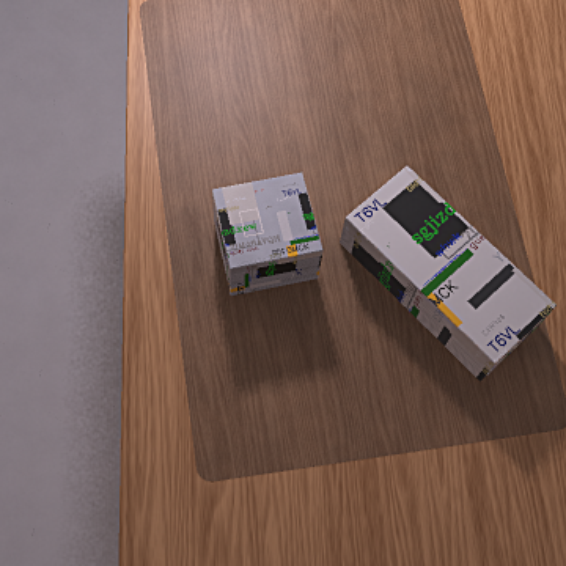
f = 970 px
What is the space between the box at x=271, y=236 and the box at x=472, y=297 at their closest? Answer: 3.3 centimetres
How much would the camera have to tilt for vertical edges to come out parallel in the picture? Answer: 69 degrees
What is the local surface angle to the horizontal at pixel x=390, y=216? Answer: 0 degrees
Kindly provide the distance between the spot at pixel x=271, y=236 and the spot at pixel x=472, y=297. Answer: 20.8 centimetres
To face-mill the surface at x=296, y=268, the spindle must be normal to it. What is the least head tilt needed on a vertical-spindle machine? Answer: 90 degrees
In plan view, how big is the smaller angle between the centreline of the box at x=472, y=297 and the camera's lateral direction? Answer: 47 degrees
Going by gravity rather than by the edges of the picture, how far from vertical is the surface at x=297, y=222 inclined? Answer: 90 degrees
